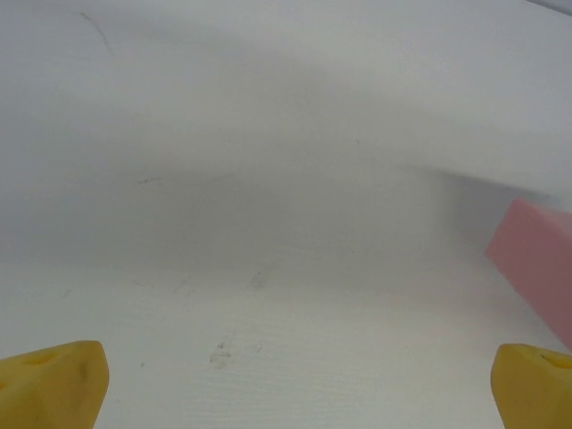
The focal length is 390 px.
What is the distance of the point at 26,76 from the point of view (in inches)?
10.43

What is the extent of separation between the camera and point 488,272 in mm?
304

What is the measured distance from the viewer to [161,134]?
275 millimetres

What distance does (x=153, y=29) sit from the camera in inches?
12.01

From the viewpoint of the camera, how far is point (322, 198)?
11.39 inches

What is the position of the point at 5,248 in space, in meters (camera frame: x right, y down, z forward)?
(-0.163, 0.020, 0.224)

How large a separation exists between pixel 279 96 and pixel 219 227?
123 millimetres

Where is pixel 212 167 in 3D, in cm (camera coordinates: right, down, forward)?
(-5.2, -3.3, 27.6)

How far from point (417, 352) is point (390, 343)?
0.022 metres

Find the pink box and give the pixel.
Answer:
(560,273)

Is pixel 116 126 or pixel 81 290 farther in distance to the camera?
pixel 116 126

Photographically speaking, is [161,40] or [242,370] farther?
[161,40]

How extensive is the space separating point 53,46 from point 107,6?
5.6cm

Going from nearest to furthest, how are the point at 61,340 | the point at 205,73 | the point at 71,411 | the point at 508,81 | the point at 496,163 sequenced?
1. the point at 71,411
2. the point at 61,340
3. the point at 205,73
4. the point at 496,163
5. the point at 508,81

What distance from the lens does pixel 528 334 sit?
29.3cm

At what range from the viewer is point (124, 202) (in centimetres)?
25.1

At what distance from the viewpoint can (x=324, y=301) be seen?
0.856 feet

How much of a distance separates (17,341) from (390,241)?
9.67 inches
